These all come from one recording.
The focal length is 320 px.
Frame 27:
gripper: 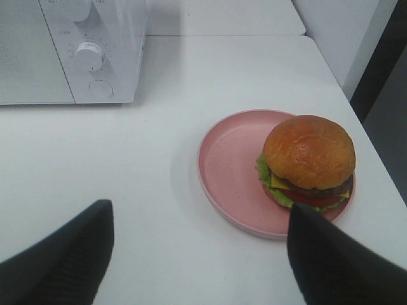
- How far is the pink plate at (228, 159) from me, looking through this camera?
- about 45.8 centimetres
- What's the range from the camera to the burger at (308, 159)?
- about 33.8 centimetres
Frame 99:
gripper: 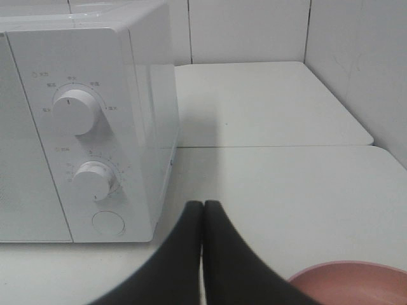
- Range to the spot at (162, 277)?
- about 6.9 centimetres
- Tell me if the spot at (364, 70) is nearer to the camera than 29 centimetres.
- no
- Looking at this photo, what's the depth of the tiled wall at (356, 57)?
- about 65.9 centimetres
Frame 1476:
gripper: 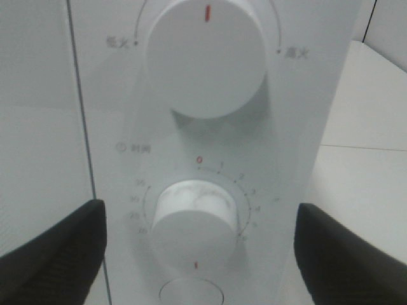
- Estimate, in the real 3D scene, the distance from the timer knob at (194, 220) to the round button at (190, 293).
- about 7.3 centimetres
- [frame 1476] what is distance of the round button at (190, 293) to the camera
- about 17.4 centimetres
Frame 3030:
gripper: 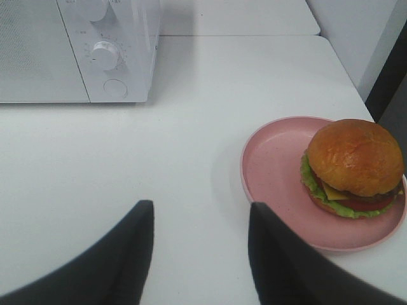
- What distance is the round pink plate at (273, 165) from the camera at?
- about 43.3 centimetres
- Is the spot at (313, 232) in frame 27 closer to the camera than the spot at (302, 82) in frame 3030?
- yes
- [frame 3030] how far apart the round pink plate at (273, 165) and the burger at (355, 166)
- about 11.8 centimetres
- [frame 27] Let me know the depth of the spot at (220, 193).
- about 42.0 centimetres
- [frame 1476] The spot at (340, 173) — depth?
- about 36.4 centimetres
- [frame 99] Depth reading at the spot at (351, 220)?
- about 40.9 centimetres
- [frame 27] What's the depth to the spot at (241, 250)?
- about 37.4 centimetres
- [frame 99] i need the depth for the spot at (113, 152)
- about 31.0 centimetres
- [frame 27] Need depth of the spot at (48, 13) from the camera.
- about 40.4 centimetres
